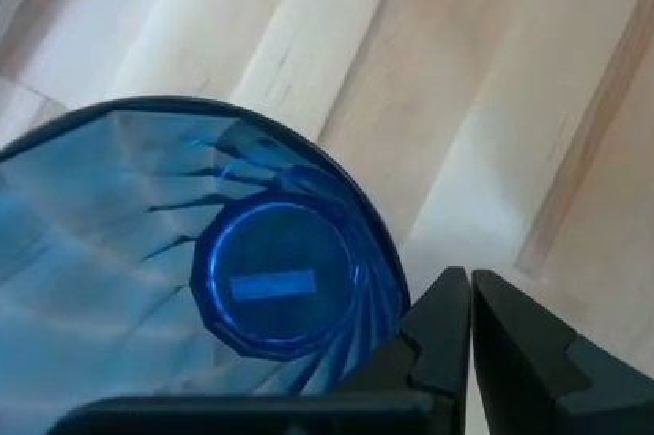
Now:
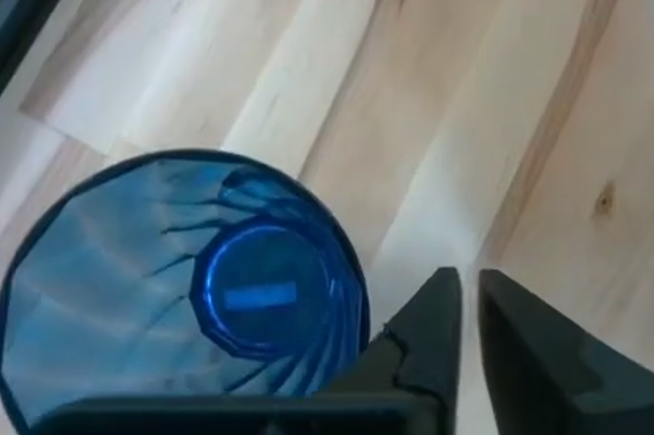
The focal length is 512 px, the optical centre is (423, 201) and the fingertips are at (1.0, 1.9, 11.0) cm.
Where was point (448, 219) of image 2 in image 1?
[490, 197]
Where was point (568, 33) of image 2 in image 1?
out of view
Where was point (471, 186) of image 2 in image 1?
[517, 159]
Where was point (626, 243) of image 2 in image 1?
out of view
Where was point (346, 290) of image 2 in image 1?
[374, 277]
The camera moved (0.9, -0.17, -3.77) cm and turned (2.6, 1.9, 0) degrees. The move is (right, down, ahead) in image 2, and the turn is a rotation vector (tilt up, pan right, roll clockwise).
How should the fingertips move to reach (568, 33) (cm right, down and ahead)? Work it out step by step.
Match in image 1: out of view, so can't triangulate
Depth ≈ 26.0 cm
Right of the camera = (x - centre x) * depth / focal length = (568 - 423) * 26.0 / 512 = 7.4 cm
Down from the camera = (y - centre y) * depth / focal length = (33 - 201) * 26.0 / 512 = -8.5 cm
Offset = (right, down, depth) - fingertips = (7.4, -8.5, 26.0) - (1.0, 1.9, 11.0) = (6.4, -10.4, 15.0) cm
Is that point where the fingertips would close? no
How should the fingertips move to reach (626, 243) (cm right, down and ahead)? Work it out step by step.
Match in image 1: out of view, so can't triangulate
Depth ≈ 25.4 cm
Right of the camera = (x - centre x) * depth / focal length = (626 - 423) * 25.4 / 512 = 10.1 cm
Down from the camera = (y - centre y) * depth / focal length = (243 - 201) * 25.4 / 512 = 2.1 cm
Offset = (right, down, depth) - fingertips = (10.1, 2.1, 25.4) - (1.0, 1.9, 11.0) = (9.1, 0.2, 14.4) cm
Is that point where the fingertips would close? no
